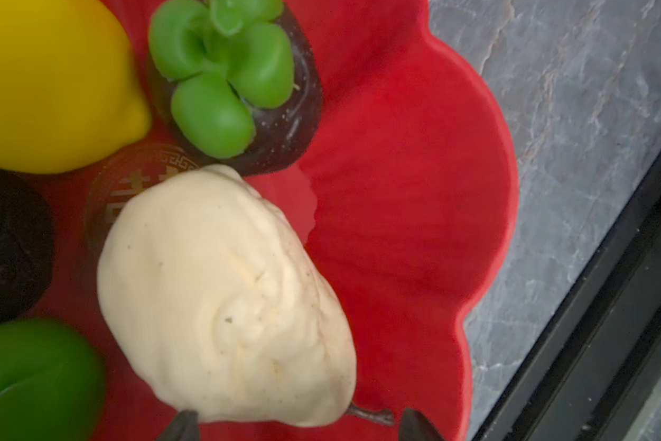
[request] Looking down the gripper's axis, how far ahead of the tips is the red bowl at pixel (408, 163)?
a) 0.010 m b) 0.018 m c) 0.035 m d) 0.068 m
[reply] d) 0.068 m
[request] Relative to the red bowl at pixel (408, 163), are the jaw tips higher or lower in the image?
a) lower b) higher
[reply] a) lower
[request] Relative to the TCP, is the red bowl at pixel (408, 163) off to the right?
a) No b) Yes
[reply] b) Yes
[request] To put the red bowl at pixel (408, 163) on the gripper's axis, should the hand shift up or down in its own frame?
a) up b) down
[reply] a) up
